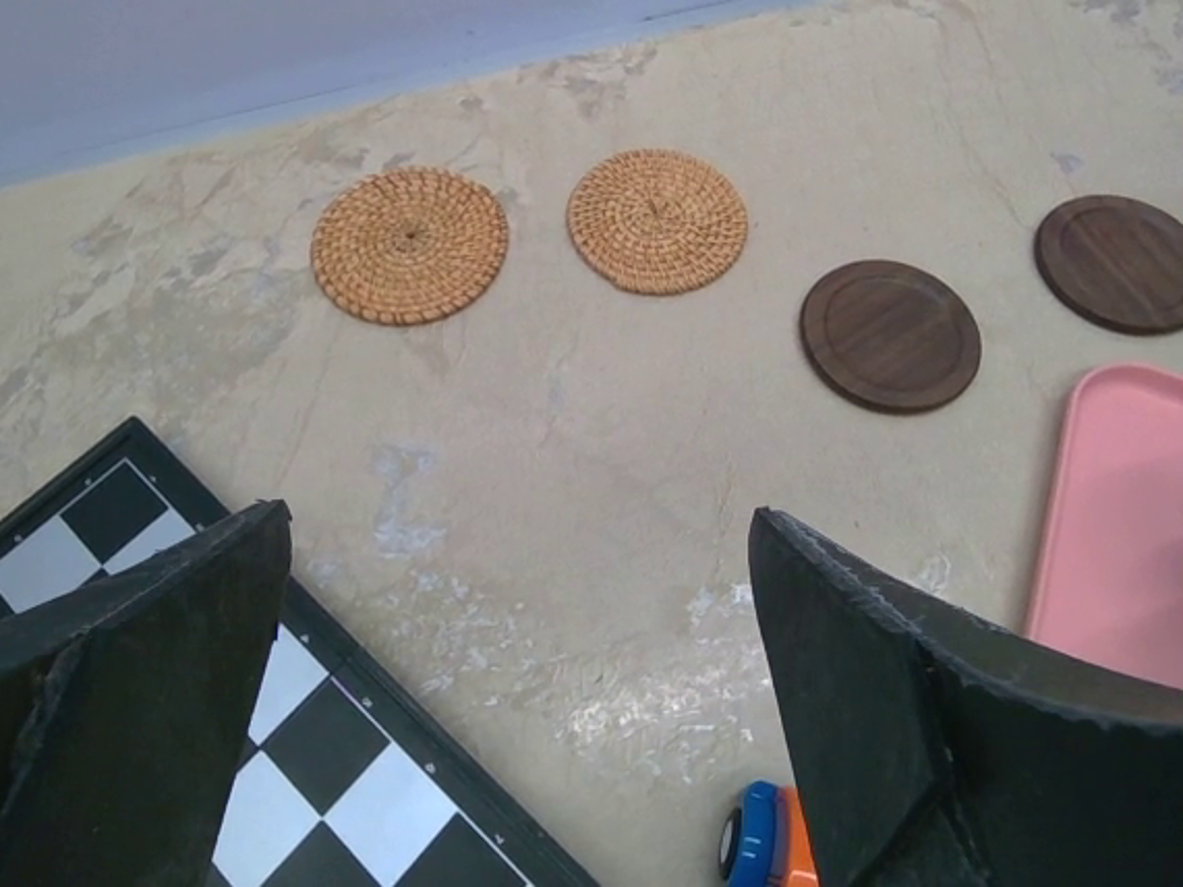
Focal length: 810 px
Prompt: Which side of the dark brown coaster seen at (891, 338) would you tap to send it away from the middle of the picture, left or right?
Response: left

Prompt: Which side of the image, left or right, is nearer to the dark brown coaster seen at (891, 338)?
Response: right

